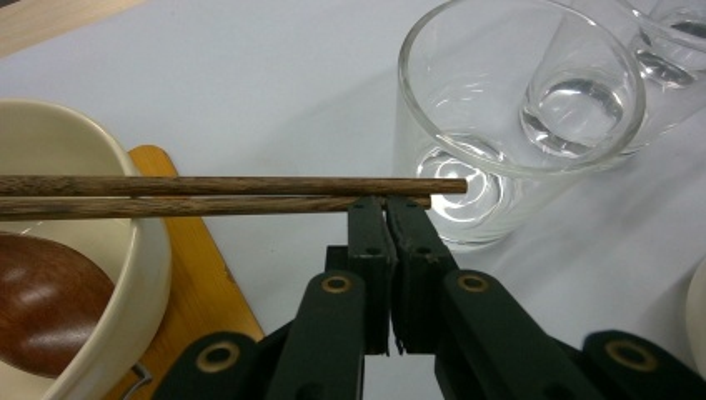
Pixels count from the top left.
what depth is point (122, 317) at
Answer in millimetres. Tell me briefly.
Maybe 102 mm.
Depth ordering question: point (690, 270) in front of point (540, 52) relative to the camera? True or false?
false
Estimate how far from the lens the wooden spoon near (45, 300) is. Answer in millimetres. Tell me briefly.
Around 132 mm.
